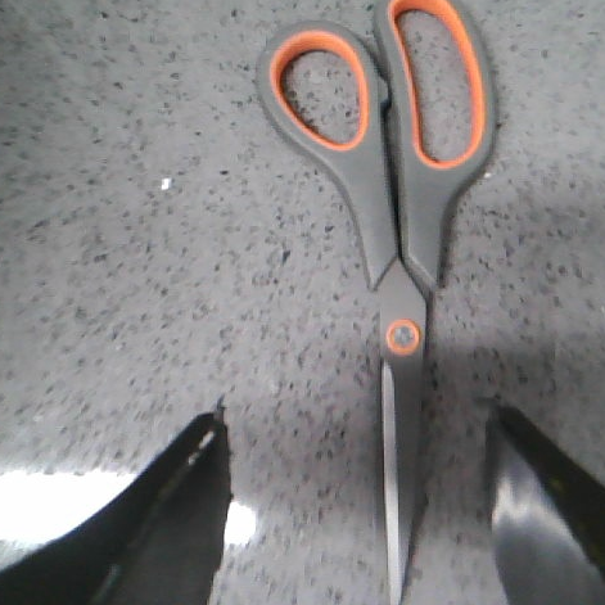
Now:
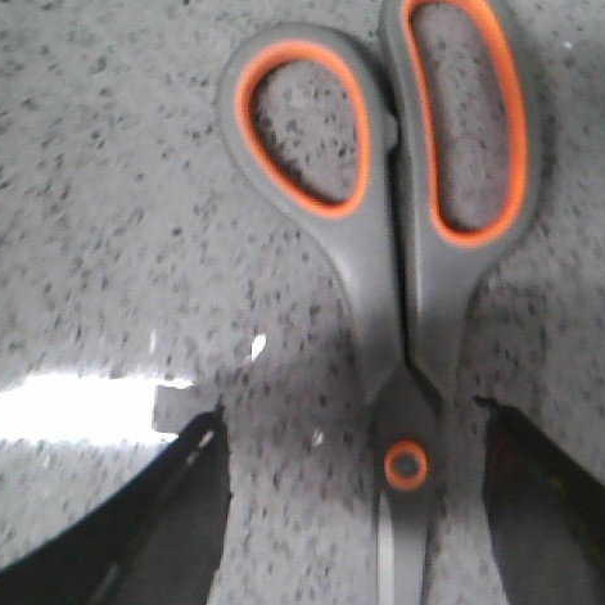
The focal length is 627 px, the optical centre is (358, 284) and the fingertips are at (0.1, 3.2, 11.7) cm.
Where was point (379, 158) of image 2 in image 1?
[375, 110]
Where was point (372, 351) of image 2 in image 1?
[375, 248]
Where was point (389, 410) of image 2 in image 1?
[388, 297]
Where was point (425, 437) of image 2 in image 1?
[417, 318]
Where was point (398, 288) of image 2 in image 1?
[392, 204]
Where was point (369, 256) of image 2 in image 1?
[369, 179]
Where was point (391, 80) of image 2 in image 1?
[382, 63]
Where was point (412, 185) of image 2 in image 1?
[400, 128]
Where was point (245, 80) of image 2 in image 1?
[277, 58]
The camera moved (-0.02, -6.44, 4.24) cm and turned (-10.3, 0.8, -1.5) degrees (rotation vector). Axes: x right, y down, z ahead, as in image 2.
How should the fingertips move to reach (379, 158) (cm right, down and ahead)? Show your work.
In image 1: (375, 110)
Lens distortion: small
Corrected for the turn = (375, 110) rotated by (10.3, -0.8, 1.5) degrees = (374, -19)
Disparity in y = -19 - 158 = -177 px
Pixels from centre = -19 - 284 = -303 px
Depth = (focal length * move down - pixels from centre * move ahead) / disparity = (627 * (-6.44) - (-303) * 4.24) / (-177) = (-4037.88 - (-1284.72)) / (-177) = -2753.16 / (-177) = 15.6 cm
Right of the camera = (x - centre x) * depth / focal length = (379 - 358) * 15.6 / 627 = 0.5 cm
Down from the camera = (y - centre y) * depth / focal length = (158 - 284) * 15.6 / 627 = -3.1 cm
From the fingertips = (right, down, depth) - fingertips = (0.5, -3.1, 15.6) - (0.1, 3.2, 11.7) = (0.4, -6.3, 3.9) cm
Would the fingertips close on that exact spot? no
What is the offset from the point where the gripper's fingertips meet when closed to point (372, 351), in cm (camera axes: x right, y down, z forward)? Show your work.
In image 1: (375, 248)
Lens distortion: small
Corrected for the turn = (375, 248) rotated by (10.3, -0.8, 1.5) degrees = (369, 133)
Disparity in y = 133 - 351 = -218 px
Pixels from centre = 133 - 284 = -151 px
Depth = (focal length * move down - pixels from centre * move ahead) / disparity = (627 * (-6.44) - (-151) * 4.24) / (-218) = (-4037.88 - (-640.24)) / (-218) = -3397.64 / (-218) = 15.6 cm
Right of the camera = (x - centre x) * depth / focal length = (372 - 358) * 15.6 / 627 = 0.3 cm
Down from the camera = (y - centre y) * depth / focal length = (351 - 284) * 15.6 / 627 = 1.7 cm
From the fingertips = (right, down, depth) - fingertips = (0.3, 1.7, 15.6) - (0.1, 3.2, 11.7) = (0.2, -1.5, 3.9) cm
Would the fingertips close on that exact spot? no
